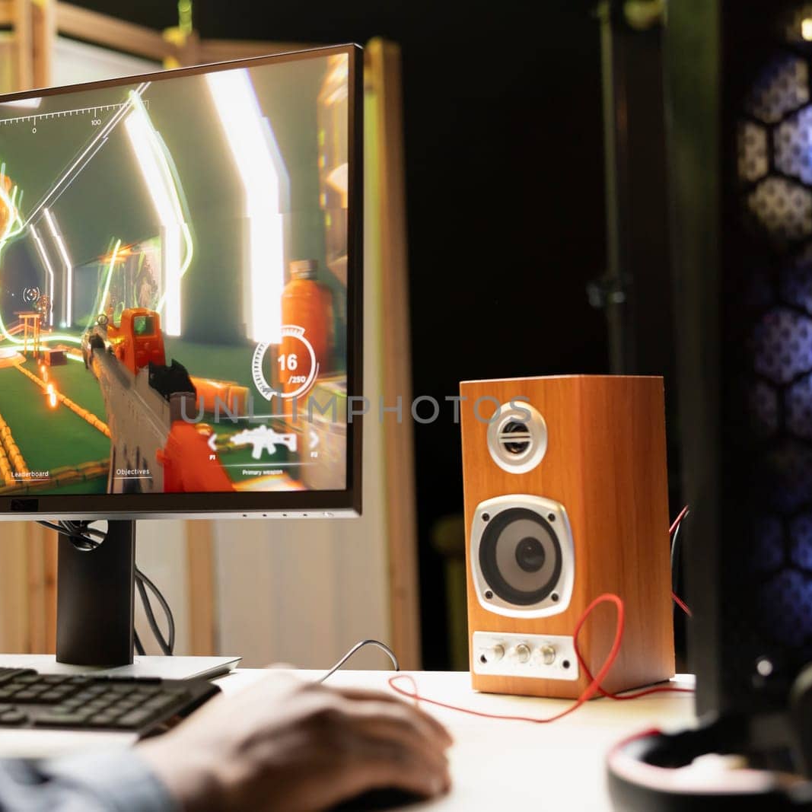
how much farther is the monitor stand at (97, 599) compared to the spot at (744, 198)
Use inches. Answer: Roughly 15.9 inches farther from the camera.
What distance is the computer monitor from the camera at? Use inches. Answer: It's about 51.2 inches away.
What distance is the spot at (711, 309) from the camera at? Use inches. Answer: Roughly 35.9 inches.
